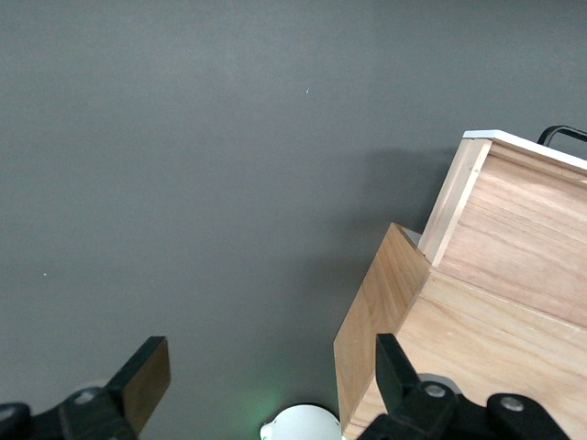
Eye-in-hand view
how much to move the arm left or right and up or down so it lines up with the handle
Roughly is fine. right by 329 mm, up by 150 mm
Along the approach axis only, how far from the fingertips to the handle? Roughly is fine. ~265 mm
